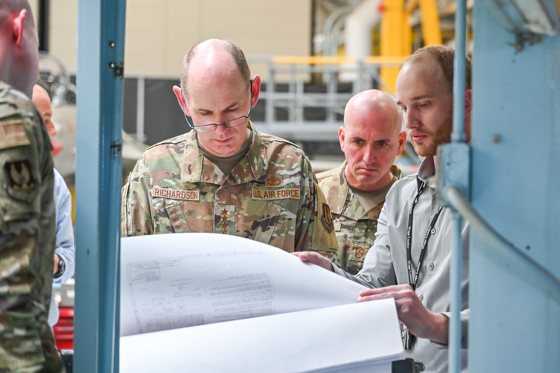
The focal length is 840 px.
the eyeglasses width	14 cm
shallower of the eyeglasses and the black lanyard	the black lanyard
